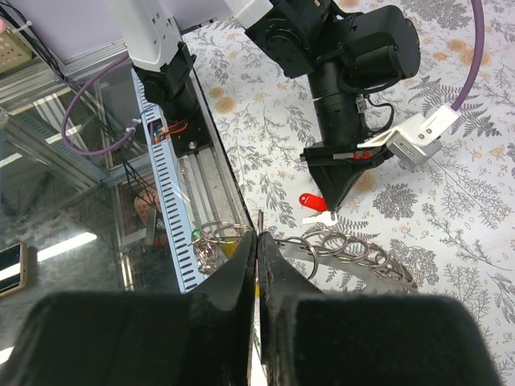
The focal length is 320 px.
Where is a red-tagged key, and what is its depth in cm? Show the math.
Location: (311, 201)
Endpoints: (299, 197), (326, 206)
Size in the image = sqrt((326 - 299)^2 + (206 - 197)^2) = 28 px
Actual size: about 4.3 cm
Depth = focal length * actual size / size in the image = 320 * 4.3 / 28 = 49.1 cm
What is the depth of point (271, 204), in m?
0.49
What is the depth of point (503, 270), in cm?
39.6
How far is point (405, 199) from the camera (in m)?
0.46
